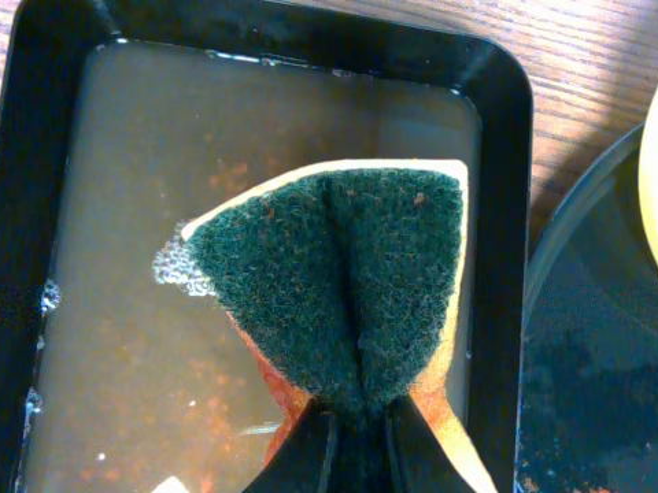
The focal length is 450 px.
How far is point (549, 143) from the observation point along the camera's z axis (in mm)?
215

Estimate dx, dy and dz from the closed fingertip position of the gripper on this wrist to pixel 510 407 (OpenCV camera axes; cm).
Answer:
(6.2, 2.6, 6.7)

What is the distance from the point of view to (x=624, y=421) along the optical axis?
0.199m

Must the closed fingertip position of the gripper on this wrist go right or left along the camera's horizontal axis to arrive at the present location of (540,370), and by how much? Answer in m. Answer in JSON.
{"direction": "right", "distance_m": 0.091}

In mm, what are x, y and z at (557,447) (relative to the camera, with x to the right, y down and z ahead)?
(104, 92, 194)

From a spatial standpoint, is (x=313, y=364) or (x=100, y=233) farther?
(x=100, y=233)

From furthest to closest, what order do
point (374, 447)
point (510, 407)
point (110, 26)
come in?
point (110, 26), point (510, 407), point (374, 447)

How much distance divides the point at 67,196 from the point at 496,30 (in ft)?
0.688

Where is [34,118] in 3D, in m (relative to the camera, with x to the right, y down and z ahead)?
(-0.103, -0.045, 0.163)

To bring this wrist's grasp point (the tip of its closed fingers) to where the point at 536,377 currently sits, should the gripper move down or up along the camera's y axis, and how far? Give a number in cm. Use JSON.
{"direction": "down", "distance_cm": 2.6}

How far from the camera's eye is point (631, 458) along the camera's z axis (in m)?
0.198

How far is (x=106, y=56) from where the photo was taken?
0.188 metres

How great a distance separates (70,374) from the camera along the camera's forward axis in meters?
0.177

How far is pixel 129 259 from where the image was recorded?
7.23 inches

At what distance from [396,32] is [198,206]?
0.106 meters

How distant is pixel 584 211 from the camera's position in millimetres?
202

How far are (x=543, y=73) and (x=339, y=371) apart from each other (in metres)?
0.207

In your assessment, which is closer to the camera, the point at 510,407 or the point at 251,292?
the point at 251,292

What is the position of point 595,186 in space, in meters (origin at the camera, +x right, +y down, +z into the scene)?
(0.124, -0.028, 0.197)

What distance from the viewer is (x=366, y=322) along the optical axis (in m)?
0.082

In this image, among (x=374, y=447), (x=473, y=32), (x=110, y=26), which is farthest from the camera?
(x=473, y=32)

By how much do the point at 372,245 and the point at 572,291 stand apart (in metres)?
0.162

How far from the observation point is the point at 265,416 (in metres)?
0.184

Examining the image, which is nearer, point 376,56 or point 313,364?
point 313,364

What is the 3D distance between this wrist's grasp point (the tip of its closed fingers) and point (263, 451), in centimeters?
10.6

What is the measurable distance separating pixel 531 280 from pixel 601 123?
9.8 centimetres

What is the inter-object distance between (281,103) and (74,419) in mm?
151
